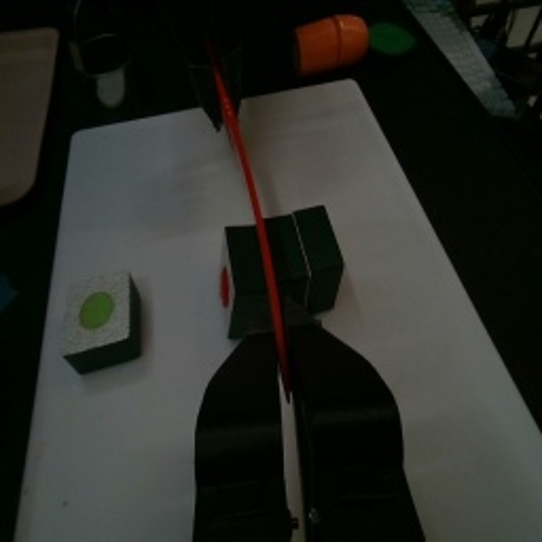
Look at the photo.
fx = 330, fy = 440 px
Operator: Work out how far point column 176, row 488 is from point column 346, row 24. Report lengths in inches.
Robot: Roughly 11.8 in in a straight line.
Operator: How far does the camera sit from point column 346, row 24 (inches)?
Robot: About 11.4 in.
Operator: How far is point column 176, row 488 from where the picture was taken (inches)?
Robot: Point column 176, row 488 sits about 6.2 in away.
